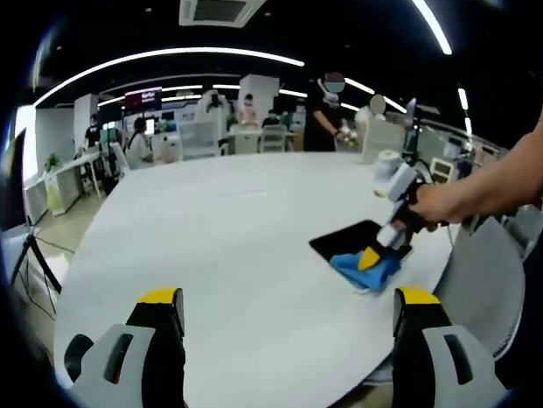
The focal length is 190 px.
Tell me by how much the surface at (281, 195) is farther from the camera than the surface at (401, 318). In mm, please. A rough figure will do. It's 546 millimetres deeper.
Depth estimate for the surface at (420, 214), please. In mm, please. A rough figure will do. Roughly 213 millimetres from the viewpoint.
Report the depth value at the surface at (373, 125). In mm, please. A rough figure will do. Depth: 1111 millimetres.
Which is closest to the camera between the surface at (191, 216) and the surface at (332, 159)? The surface at (191, 216), I think.
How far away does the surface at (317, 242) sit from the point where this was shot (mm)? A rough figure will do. Depth: 382 millimetres.
